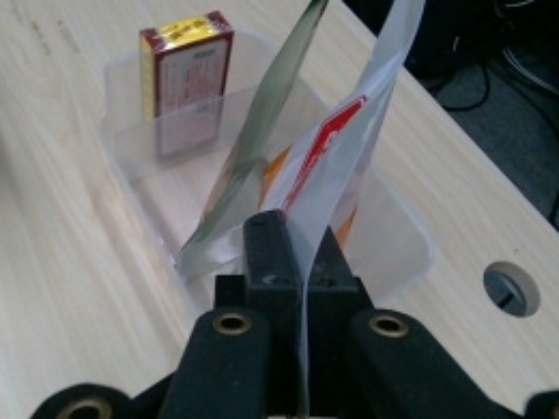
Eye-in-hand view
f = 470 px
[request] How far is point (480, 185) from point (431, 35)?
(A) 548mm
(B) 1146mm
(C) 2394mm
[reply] (B)
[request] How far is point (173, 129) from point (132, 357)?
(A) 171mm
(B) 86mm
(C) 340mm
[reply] (A)
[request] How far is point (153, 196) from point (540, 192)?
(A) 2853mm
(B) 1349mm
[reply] (B)
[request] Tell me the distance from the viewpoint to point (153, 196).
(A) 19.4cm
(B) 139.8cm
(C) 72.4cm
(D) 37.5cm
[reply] (D)
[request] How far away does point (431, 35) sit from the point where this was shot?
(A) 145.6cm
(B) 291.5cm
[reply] (A)
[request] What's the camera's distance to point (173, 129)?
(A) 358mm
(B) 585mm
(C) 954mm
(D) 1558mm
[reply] (A)
